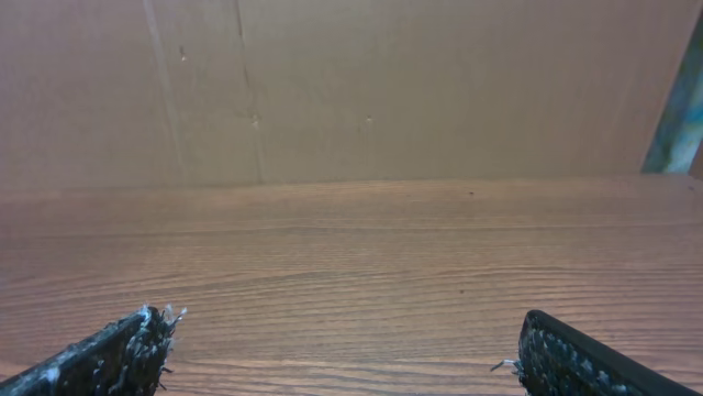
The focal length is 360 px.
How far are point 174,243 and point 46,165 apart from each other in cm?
38.0

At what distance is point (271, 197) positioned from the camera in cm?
59.6

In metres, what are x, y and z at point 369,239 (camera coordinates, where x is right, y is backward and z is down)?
(0.028, -0.467, 0.056)

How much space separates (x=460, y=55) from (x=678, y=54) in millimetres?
324

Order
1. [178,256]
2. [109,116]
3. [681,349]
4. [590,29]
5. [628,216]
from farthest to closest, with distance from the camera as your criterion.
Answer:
[109,116] → [590,29] → [628,216] → [178,256] → [681,349]

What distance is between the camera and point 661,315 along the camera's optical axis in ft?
1.074

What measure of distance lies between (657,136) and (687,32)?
0.517 feet

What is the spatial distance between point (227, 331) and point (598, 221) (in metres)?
0.484

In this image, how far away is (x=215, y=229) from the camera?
0.509m

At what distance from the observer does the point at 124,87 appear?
58.3 centimetres

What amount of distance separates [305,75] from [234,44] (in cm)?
11.8

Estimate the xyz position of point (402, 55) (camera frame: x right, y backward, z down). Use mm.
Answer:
(83, -547, -216)

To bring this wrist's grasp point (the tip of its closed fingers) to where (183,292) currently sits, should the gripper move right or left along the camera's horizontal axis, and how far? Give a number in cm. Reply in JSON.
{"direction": "left", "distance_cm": 18.0}

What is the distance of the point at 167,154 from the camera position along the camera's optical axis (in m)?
0.631

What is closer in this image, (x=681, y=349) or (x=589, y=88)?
(x=681, y=349)

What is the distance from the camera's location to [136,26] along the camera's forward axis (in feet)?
1.785

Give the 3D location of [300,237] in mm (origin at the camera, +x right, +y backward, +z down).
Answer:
(-65, -480, 55)

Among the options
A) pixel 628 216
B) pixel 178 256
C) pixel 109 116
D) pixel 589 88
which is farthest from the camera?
pixel 109 116

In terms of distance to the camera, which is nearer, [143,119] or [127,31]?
[127,31]

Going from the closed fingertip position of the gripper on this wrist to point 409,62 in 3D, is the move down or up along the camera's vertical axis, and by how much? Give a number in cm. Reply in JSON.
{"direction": "up", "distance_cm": 24.2}

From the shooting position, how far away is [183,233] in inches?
19.71

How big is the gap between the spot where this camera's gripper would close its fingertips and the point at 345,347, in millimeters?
238

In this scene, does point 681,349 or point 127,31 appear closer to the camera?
point 681,349

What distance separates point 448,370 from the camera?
11.31 inches

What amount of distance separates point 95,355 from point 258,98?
21.99 inches

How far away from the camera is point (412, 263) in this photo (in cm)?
41.6

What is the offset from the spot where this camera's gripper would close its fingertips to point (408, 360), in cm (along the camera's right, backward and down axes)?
(5.0, -20.3, 10.2)
